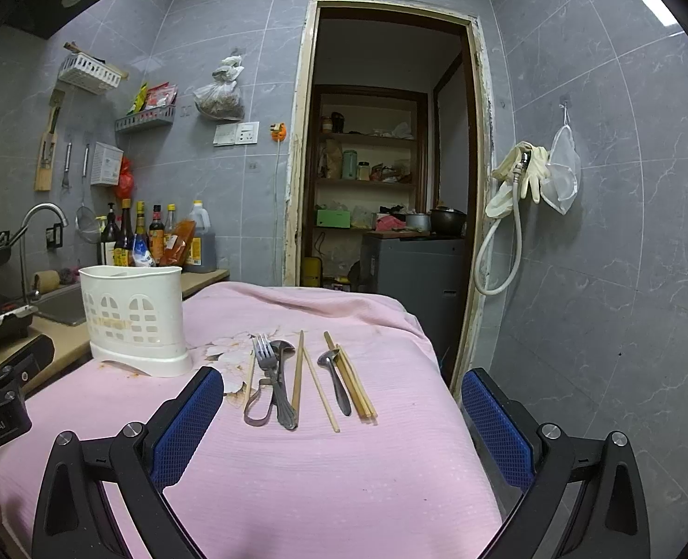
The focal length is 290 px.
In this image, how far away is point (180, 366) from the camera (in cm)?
30.2

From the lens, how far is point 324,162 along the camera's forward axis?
2.151 metres

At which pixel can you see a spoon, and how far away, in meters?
[281, 347], 0.392 meters

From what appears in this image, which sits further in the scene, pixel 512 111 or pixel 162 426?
pixel 512 111

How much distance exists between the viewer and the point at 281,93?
87.6 centimetres

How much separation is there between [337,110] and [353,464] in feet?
8.177

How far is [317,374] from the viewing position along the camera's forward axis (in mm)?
345

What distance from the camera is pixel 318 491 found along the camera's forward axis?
16.6cm

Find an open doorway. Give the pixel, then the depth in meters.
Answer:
[383,185], 2.200 meters

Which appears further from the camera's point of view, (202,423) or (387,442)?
(387,442)

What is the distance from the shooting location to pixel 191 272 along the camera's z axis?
885mm

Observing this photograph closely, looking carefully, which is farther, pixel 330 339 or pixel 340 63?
pixel 340 63

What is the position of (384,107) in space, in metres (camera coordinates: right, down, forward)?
(0.354, -1.485, 2.127)

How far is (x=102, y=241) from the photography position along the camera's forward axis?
74.7 cm

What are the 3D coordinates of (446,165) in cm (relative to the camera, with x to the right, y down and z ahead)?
(71.1, -79.4, 178.4)

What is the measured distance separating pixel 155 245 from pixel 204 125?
49.6 cm

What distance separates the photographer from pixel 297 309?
0.572 meters

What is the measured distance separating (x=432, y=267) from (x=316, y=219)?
1.058 meters

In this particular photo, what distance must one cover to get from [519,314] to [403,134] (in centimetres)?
178.2
